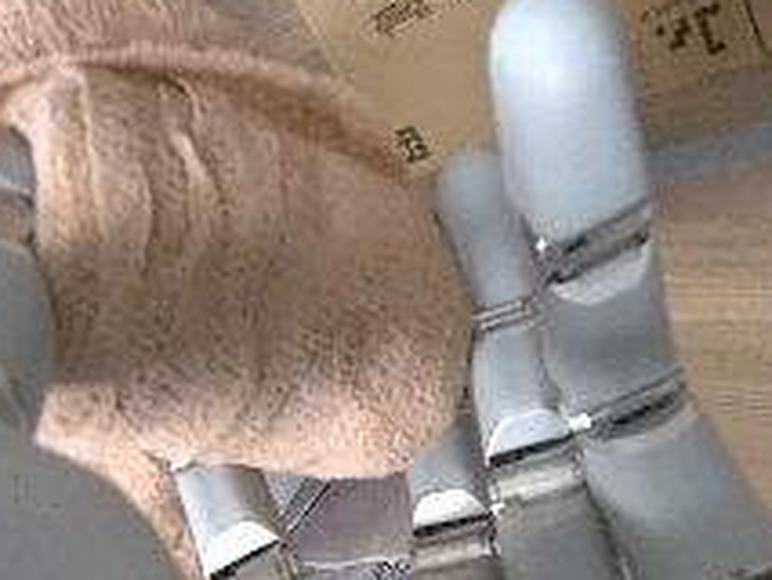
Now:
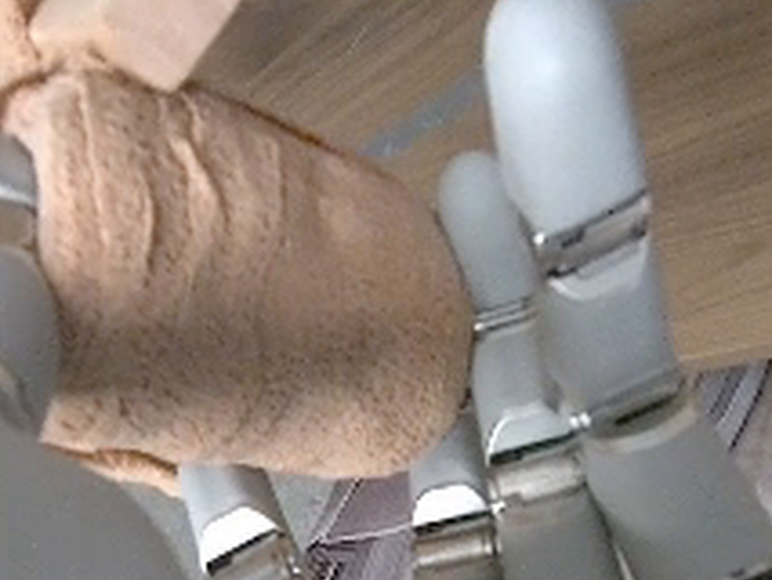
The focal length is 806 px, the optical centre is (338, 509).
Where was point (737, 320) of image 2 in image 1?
hidden
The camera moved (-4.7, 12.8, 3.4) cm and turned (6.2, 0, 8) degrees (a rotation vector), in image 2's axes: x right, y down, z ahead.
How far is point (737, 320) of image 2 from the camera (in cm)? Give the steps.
Match in image 1: hidden, so can't triangulate
Estimated depth ≈ 56.8 cm
